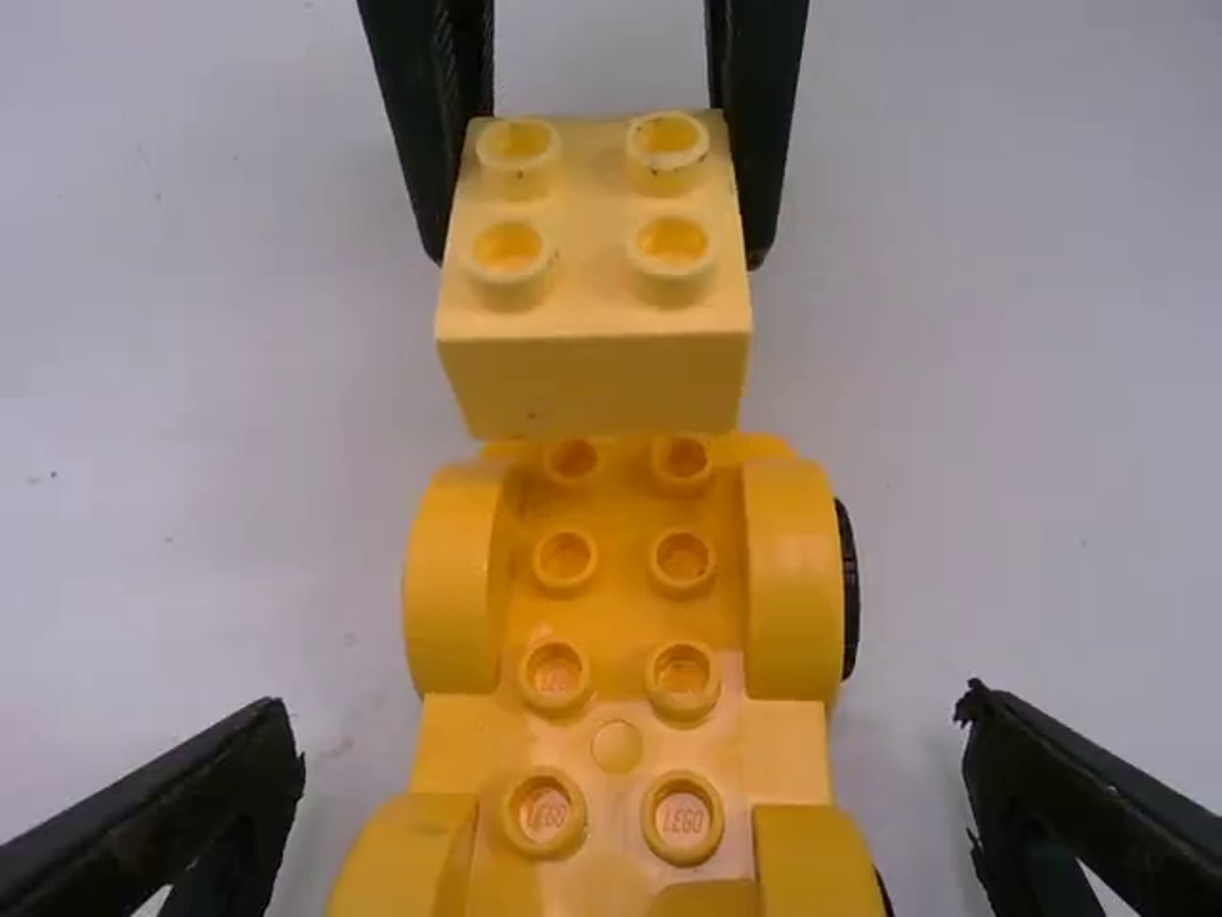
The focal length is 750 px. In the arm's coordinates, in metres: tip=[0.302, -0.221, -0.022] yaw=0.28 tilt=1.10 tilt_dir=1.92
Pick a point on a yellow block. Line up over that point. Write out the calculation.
Yellow block: at (596, 304)
Going straight down, the gripper lands at: (631, 736)
Error right in the image ≈ 0.003 m
Error up in the image ≈ 0.029 m
Image right, in the arm's axes = (cos(yaw), sin(yaw)) = (cos(0.28), sin(0.28)) = (0.961, 0.276)
Image up, in the arm's axes = (-sin(yaw), cos(yaw)) = (-0.276, 0.961)
Move = error right × image right + error up × image up = 0.003 × (0.961, 0.276) + 0.029 × (-0.276, 0.961) = (-0.005, 0.029) m
Goal = tip + move = (0.302, -0.221) + (-0.005, 0.029) = (0.297, -0.192) m
Distance to move = √((-0.005)² + 0.029²) = 0.029 m
Lined up to begin with (within 0.02 m)? 0.029 ≥ 0.02, so no
